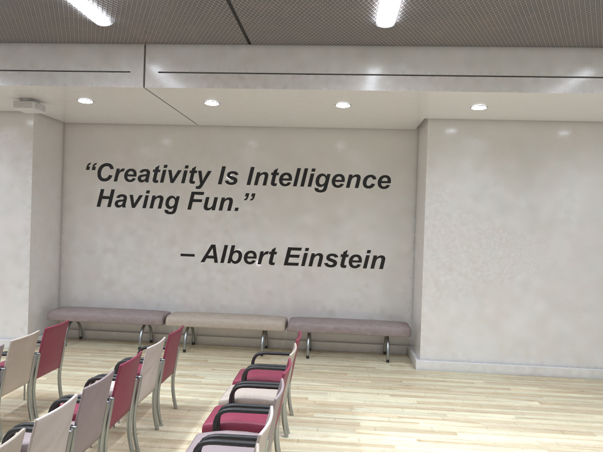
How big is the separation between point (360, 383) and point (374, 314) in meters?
1.79

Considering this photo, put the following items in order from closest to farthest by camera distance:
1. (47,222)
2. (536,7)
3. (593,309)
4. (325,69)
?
1. (536,7)
2. (325,69)
3. (593,309)
4. (47,222)

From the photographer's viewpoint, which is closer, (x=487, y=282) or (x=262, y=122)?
(x=487, y=282)

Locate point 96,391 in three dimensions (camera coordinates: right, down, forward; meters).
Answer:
(-1.38, 1.11, 3.52)

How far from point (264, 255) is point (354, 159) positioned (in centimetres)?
209

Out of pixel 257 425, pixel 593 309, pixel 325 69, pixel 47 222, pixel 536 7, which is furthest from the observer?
pixel 47 222

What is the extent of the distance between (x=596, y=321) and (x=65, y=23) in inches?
297

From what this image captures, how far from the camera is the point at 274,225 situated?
8317 millimetres

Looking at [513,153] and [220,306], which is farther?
[220,306]

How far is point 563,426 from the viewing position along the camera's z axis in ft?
17.6

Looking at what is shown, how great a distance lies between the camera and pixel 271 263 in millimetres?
8324

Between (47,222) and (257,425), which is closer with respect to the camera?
(257,425)

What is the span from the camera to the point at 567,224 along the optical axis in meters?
7.17

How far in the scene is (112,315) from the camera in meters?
7.93

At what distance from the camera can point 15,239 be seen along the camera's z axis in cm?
774

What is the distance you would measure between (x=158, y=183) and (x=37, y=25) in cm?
328

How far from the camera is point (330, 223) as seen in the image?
825 cm

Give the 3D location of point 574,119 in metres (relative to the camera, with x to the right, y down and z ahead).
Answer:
(3.65, -1.43, 6.98)

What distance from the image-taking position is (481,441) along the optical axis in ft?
16.1

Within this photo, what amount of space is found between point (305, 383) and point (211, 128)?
14.0 ft

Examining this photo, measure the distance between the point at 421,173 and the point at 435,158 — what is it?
0.44 m

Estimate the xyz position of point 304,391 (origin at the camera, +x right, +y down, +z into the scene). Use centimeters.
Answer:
(3, 196, 621)

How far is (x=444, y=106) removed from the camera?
21.3 ft
